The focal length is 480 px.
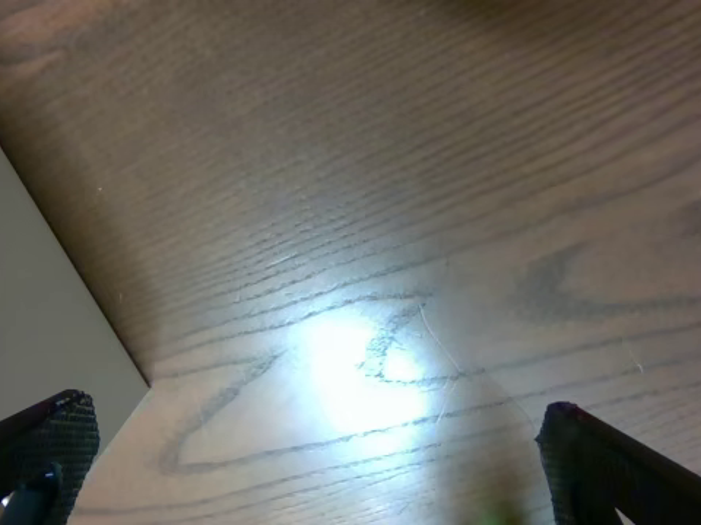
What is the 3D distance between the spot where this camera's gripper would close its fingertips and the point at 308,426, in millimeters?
188

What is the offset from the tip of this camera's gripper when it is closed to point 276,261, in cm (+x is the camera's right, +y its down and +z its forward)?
(-3.0, -3.5, 14.6)

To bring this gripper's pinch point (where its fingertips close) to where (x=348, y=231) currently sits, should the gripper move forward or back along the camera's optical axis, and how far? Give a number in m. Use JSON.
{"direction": "forward", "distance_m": 0.140}

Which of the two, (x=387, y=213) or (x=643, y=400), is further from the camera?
(x=643, y=400)

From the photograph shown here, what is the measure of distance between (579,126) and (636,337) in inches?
4.38

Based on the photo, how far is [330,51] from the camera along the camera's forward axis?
0.686ft

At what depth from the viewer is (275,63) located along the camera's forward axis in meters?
0.211

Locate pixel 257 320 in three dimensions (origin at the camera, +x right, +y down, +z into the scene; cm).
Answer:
(-5.0, 3.1, 25.2)

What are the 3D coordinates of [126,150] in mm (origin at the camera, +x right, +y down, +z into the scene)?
(-111, -55, 225)

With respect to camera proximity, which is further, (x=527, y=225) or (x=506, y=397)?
(x=506, y=397)

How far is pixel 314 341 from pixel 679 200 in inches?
7.30

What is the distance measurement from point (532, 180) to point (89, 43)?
21.5 cm

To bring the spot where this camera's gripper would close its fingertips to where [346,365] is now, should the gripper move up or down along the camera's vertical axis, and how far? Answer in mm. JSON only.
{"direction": "down", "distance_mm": 21}

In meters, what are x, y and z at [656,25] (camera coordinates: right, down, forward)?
(0.125, -0.098, 0.203)

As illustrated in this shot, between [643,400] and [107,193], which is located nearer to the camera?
[107,193]

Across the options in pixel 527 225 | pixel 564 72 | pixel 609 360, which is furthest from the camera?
pixel 609 360

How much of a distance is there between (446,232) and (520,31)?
0.302 ft

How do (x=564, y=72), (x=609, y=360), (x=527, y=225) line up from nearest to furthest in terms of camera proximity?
(x=564, y=72)
(x=527, y=225)
(x=609, y=360)

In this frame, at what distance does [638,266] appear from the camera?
0.236 meters

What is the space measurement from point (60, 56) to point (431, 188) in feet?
0.611

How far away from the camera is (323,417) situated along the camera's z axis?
0.270 m

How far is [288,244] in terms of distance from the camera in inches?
9.36

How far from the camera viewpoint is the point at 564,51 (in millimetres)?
207

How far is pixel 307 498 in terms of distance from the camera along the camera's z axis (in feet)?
0.947

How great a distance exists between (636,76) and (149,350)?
27.3 centimetres

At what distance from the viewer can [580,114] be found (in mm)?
215

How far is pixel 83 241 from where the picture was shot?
0.241 metres
